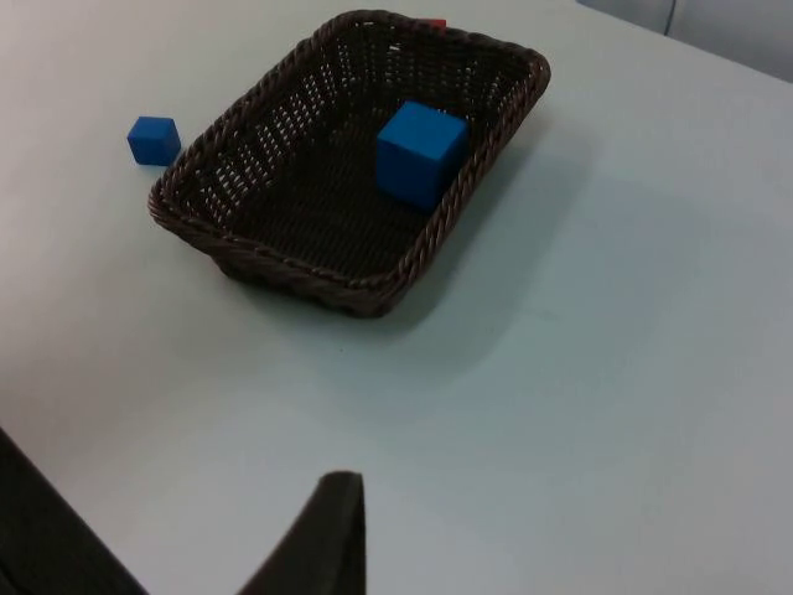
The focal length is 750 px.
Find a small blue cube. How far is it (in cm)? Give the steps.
Location: (153, 139)
Opposite edges: (128, 141), (180, 141)
Size in the image = 180 - 128 = 52 px
Real size ≈ 4.0 cm
Distance = focal length * real size / size in the image = 750 * 4.0 / 52 = 57.7 cm
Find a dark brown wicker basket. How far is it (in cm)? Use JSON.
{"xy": [299, 277], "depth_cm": 45.0}
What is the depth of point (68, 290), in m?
0.53
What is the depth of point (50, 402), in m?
0.47
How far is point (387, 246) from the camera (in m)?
0.54
